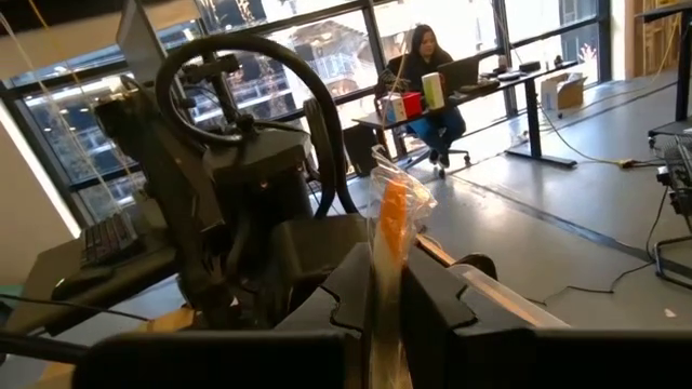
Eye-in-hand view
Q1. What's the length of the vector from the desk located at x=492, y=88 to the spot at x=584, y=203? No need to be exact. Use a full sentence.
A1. The 3D distance between the desk located at x=492, y=88 and the spot at x=584, y=203 comes to 1.0m.

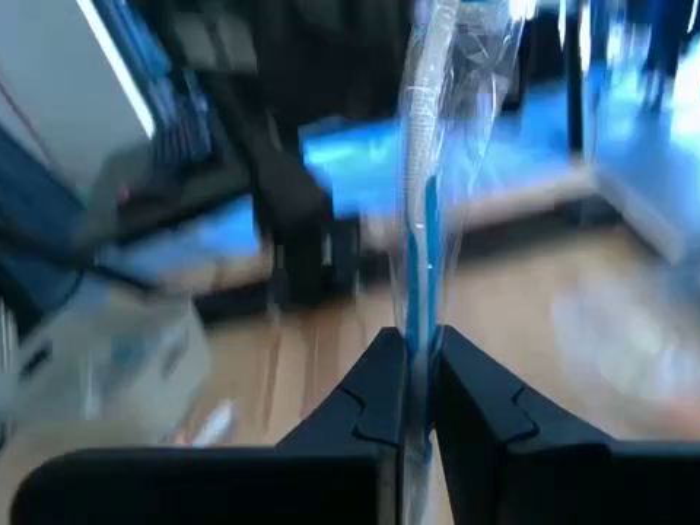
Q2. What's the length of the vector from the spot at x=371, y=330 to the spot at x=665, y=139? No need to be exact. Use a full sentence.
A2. The 3D distance between the spot at x=371, y=330 and the spot at x=665, y=139 comes to 2.6m.

